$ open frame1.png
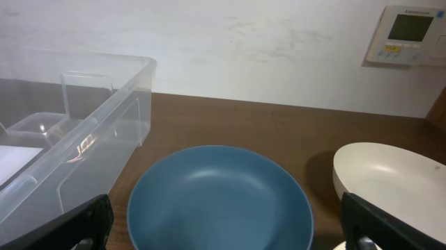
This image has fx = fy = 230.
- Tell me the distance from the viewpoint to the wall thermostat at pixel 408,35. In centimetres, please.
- 52.6 cm
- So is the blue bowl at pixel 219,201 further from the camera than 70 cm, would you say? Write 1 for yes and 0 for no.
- 0
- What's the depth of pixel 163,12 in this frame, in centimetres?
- 53.2 cm
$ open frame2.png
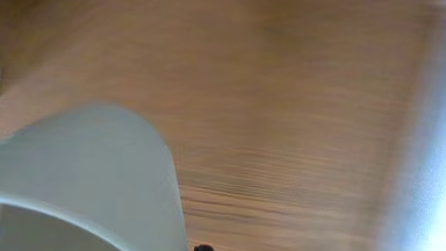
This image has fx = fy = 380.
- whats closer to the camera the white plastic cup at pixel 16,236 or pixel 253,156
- the white plastic cup at pixel 16,236
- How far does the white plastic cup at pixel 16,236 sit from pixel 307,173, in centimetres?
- 18.1 cm
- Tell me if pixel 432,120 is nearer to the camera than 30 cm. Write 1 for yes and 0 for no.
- 1
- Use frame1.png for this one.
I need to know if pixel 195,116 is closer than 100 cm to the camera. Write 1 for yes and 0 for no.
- 1
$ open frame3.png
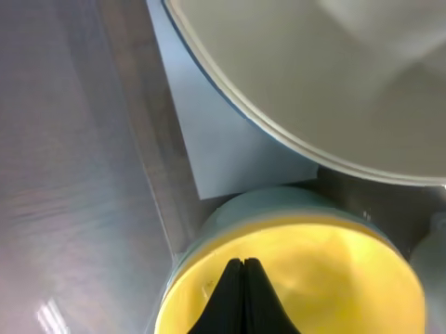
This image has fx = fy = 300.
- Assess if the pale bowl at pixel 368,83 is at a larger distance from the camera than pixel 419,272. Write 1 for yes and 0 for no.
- 0
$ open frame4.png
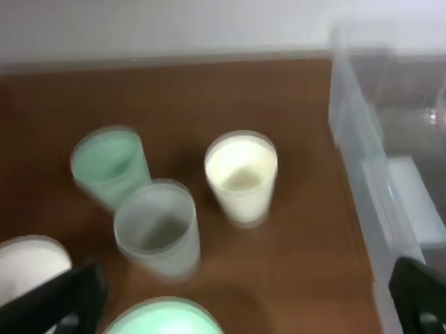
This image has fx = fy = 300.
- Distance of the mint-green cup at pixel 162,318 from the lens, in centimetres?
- 28.0 cm
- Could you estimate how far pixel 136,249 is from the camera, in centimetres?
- 31.4 cm
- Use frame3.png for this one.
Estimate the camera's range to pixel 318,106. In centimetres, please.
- 12.2 cm
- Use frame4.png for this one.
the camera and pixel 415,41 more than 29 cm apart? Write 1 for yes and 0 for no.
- 1
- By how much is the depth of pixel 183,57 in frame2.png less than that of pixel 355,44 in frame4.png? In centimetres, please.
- 14.9 cm
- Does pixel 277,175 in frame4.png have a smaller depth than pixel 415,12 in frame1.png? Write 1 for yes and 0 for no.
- 1
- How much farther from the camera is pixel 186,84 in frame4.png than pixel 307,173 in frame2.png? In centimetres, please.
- 29.8 cm
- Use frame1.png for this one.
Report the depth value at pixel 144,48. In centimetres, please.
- 57.3 cm
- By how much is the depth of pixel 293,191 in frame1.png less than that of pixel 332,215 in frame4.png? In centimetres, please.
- 7.2 cm
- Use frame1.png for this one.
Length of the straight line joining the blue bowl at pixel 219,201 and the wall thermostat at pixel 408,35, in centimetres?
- 58.5 cm
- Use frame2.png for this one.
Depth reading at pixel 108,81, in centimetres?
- 24.1 cm
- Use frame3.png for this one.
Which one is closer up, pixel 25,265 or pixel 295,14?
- pixel 295,14
